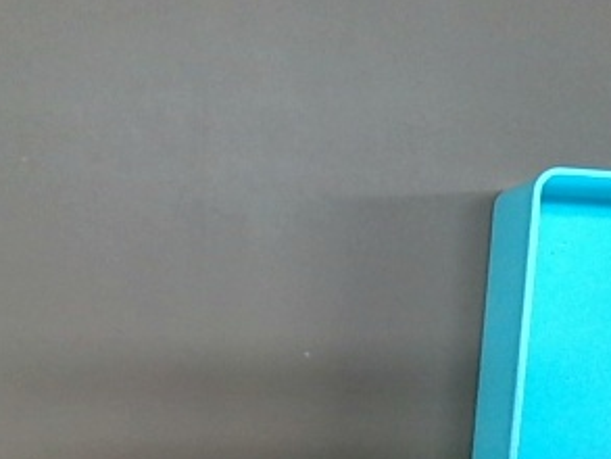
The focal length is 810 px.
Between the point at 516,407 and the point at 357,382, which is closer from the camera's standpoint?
the point at 516,407

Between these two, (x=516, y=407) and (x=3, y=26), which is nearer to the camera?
(x=516, y=407)

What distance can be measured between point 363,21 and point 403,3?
1.18 inches

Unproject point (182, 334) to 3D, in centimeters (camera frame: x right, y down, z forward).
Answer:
(-8.8, 7.5, 56.5)

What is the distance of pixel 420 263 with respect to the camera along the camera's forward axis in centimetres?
58.0

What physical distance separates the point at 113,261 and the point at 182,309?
0.059m

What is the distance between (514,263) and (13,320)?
0.341 metres

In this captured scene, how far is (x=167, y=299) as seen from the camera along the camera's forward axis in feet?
1.851

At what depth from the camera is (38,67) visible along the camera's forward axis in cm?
55.4

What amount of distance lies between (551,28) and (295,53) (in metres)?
0.179

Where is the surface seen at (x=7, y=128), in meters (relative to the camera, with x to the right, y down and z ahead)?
(-0.208, -0.071, 0.552)

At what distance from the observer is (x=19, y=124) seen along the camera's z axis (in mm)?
553

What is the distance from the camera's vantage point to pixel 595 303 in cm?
59.1

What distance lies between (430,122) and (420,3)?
3.21 inches

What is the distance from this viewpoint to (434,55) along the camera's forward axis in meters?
0.579

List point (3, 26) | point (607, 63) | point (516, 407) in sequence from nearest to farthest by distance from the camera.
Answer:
point (516, 407) → point (3, 26) → point (607, 63)

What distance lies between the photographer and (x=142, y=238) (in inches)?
22.12

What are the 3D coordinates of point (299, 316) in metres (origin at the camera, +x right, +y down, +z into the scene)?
(-0.005, 0.062, 0.573)

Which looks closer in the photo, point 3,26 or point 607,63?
point 3,26

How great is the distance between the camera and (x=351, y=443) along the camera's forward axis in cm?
57.7

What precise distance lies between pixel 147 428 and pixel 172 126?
21.5 centimetres

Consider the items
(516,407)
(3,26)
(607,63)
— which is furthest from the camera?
(607,63)

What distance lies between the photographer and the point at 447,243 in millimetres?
582
